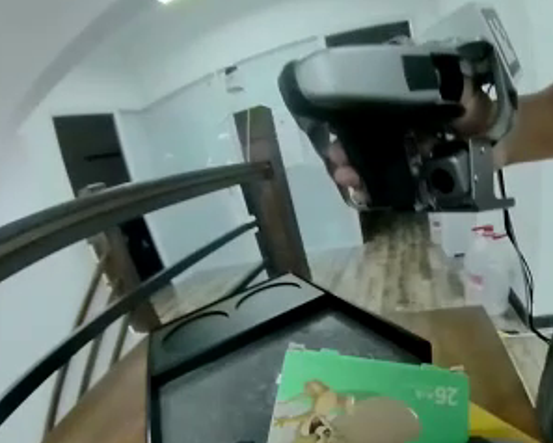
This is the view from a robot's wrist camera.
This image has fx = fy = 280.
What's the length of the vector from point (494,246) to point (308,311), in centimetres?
approx. 144.6 cm
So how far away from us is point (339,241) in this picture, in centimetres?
approx. 370.5 cm
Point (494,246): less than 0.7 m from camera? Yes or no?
no
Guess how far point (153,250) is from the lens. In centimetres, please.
approx. 440.3 cm
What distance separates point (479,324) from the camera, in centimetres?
approx. 23.3 cm
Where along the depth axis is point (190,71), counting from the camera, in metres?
approx. 3.873 m
